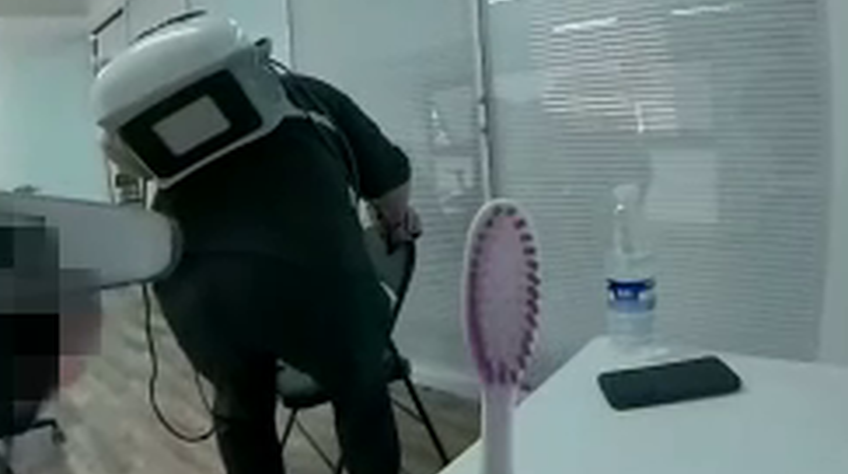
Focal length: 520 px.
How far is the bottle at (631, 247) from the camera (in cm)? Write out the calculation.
Actual size ≈ 20.2 cm
Opposite edges: (631, 186), (631, 346)
Size in pixels = 346 − 186 = 160 px
Depth = focal length × actual size ÷ size in pixels = 520 × 20.2 ÷ 160 = 65.7 cm
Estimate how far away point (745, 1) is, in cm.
128.2
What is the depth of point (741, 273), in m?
1.441
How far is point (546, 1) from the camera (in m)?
1.598
